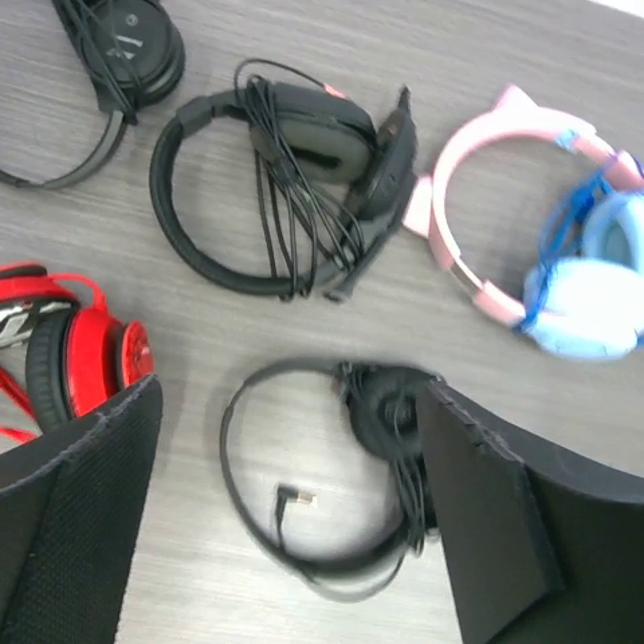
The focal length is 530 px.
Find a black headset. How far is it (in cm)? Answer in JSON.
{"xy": [379, 392], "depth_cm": 35.9}
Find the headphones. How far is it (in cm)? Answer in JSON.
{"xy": [593, 291], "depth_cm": 35.5}
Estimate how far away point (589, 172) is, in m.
0.452
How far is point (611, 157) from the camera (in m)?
0.419
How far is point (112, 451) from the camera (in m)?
0.108
